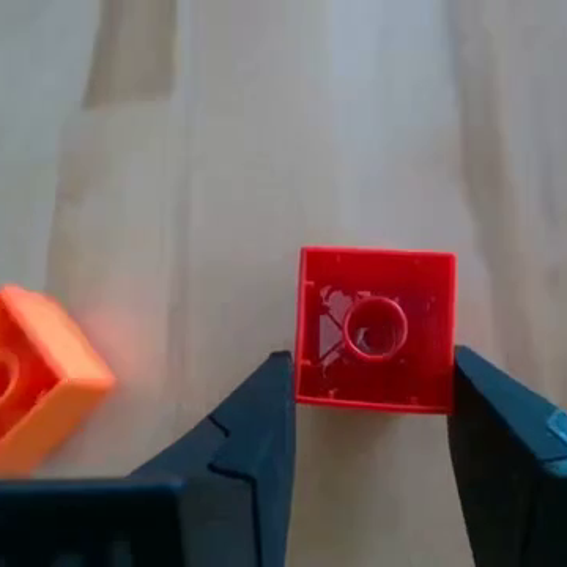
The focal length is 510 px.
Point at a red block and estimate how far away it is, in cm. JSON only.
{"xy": [374, 328], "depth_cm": 9.8}
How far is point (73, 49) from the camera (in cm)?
17.2
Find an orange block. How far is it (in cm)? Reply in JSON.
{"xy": [8, 378], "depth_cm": 12.2}
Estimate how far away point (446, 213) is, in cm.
13.3
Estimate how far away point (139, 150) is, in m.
0.156
